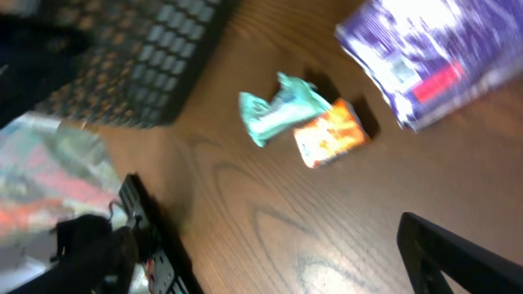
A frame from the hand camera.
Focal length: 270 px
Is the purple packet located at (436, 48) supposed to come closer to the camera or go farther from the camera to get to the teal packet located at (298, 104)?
Farther.
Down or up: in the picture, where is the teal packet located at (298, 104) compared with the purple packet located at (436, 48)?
Down.
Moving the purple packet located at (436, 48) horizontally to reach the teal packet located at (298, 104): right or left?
Left.
